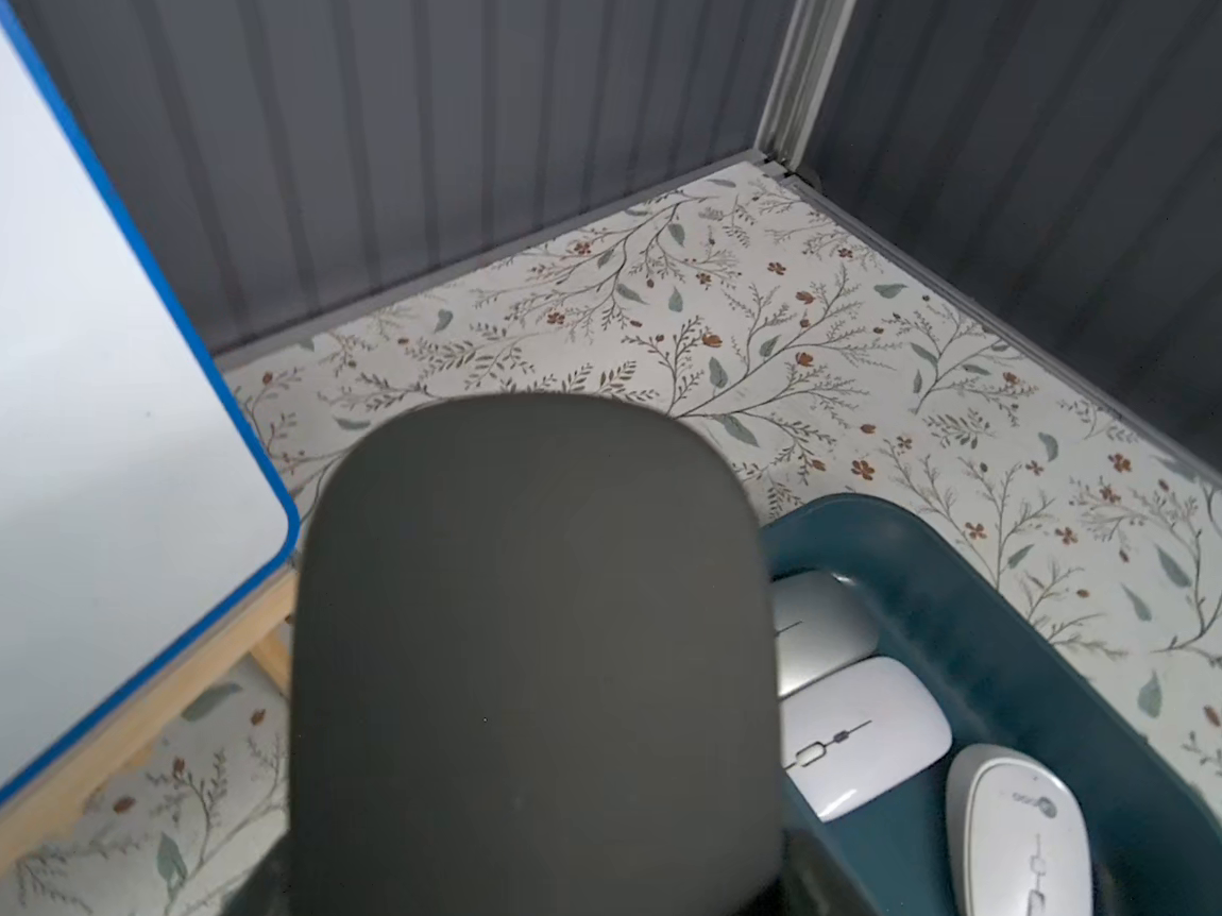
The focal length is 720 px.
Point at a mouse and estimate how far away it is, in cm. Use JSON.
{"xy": [1014, 814], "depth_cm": 34.0}
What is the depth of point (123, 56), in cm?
41.0
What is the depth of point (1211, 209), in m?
0.523
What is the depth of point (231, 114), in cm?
46.4
